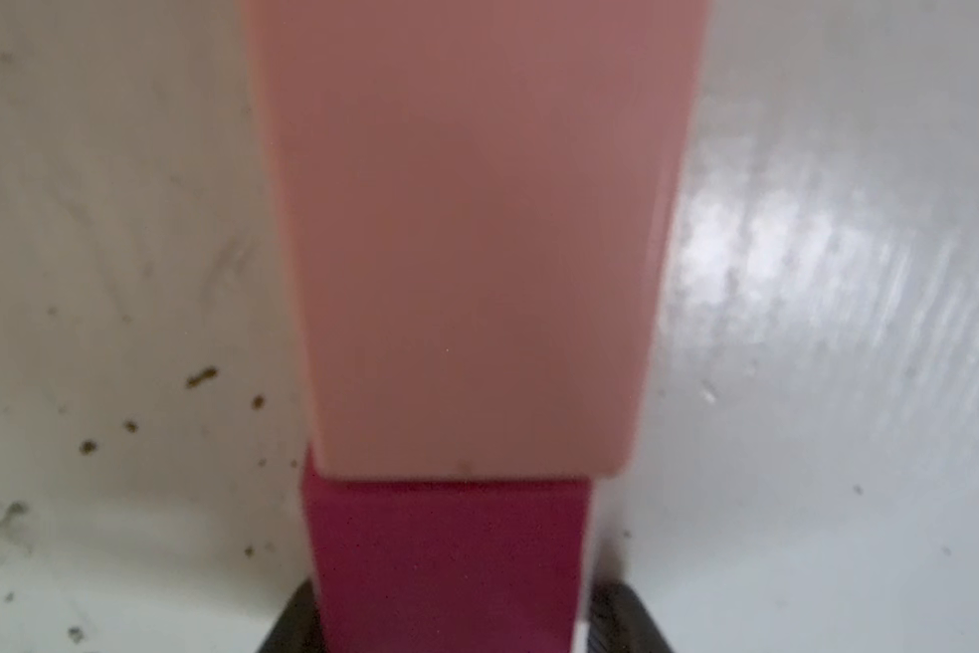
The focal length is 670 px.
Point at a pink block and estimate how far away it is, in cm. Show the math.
Location: (448, 568)
Edges: (323, 628), (571, 644)
Apparent size = √((571 − 323)² + (644 − 628)²) = 249 px
True size ≈ 2.8 cm
Depth = focal length × true size ÷ apparent size = 670 × 2.8 ÷ 249 = 7.5 cm
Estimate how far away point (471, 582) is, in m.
0.071
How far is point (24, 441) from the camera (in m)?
0.079
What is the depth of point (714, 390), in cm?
7.7
